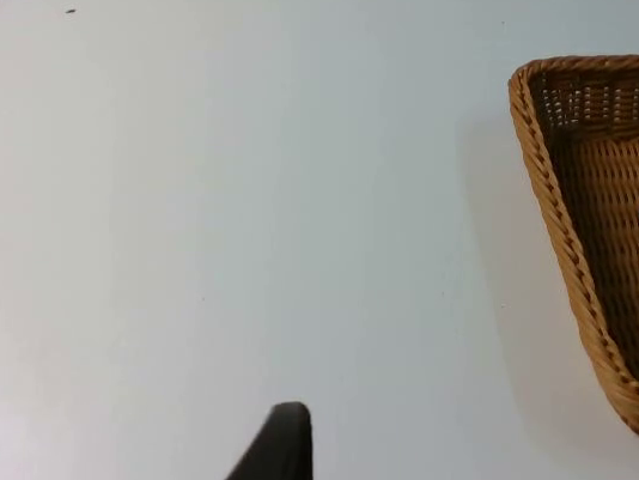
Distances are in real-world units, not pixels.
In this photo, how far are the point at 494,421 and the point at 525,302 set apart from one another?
92 millimetres

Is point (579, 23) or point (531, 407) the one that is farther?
point (579, 23)

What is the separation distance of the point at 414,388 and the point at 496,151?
228mm

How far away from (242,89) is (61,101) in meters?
0.15

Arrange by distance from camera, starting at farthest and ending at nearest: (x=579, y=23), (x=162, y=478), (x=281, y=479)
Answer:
(x=579, y=23), (x=162, y=478), (x=281, y=479)

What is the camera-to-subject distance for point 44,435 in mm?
436

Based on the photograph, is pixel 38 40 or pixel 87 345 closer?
pixel 87 345

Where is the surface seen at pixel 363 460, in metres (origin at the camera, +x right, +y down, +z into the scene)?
(0.025, 0.125, 0.416)

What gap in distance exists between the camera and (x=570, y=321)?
47.1cm

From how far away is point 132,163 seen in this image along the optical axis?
590 millimetres

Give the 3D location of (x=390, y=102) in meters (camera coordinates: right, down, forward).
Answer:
(0.061, -0.118, 0.630)

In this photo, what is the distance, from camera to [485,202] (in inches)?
21.50

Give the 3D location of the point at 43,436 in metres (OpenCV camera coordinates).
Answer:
(-0.160, 0.114, 0.436)

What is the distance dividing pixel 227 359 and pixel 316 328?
0.06 metres

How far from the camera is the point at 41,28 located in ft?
2.38

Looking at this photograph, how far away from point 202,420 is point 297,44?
0.39 meters

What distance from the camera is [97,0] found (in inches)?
29.81

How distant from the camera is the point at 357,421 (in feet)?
1.42

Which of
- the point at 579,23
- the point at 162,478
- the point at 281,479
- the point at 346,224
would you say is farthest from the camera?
the point at 579,23

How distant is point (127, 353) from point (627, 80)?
0.41m

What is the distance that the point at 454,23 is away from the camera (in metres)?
0.71

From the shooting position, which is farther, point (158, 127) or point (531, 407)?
point (158, 127)

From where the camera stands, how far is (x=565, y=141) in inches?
22.59
